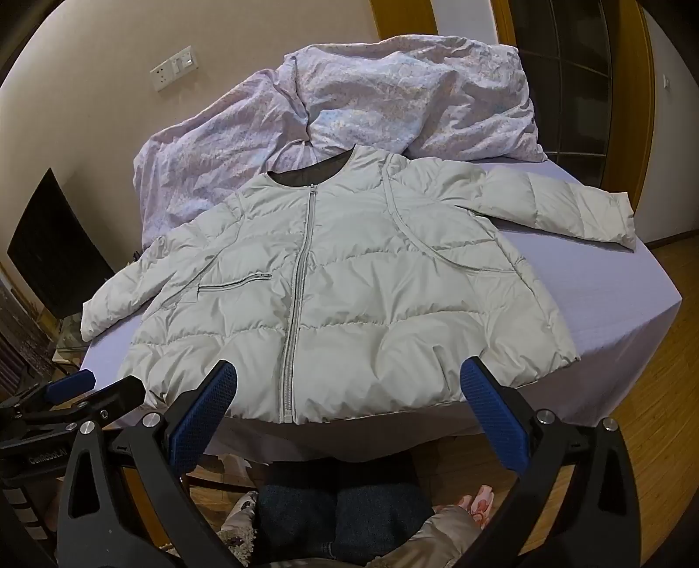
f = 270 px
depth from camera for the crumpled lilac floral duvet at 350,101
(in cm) approximately 53.2 centimeters
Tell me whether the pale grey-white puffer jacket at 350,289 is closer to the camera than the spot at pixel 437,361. no
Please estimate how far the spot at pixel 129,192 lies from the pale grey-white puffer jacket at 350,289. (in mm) approximately 1028 millimeters
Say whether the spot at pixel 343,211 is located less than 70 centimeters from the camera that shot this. yes
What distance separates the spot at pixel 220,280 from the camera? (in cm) approximately 36.7 centimeters
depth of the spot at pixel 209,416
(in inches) approximately 3.2 inches
